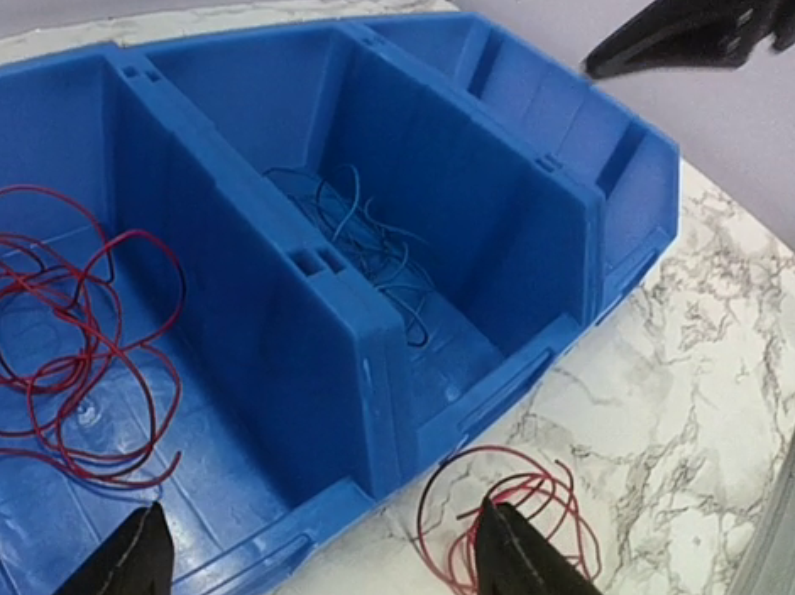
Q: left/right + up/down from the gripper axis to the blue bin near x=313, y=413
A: 3 mm to the left and 49 mm down
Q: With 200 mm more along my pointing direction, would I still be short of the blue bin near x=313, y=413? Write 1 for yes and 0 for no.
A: 0
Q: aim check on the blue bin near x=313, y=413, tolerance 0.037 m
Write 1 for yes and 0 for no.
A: 0
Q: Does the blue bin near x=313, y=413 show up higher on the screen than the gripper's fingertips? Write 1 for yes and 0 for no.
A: 1
